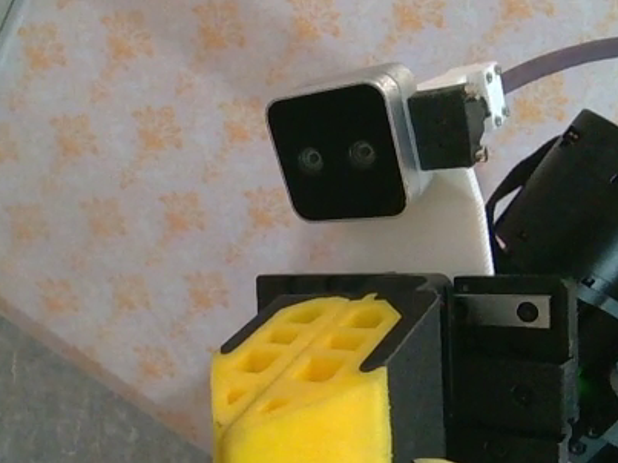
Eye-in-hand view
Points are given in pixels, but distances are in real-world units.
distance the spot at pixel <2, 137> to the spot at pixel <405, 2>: 44.8cm
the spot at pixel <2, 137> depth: 65.5cm
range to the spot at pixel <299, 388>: 13.1cm
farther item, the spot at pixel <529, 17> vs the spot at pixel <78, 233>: the spot at pixel <78, 233>
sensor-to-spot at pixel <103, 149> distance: 64.6cm
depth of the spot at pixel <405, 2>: 56.6cm
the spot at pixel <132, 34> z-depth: 60.4cm
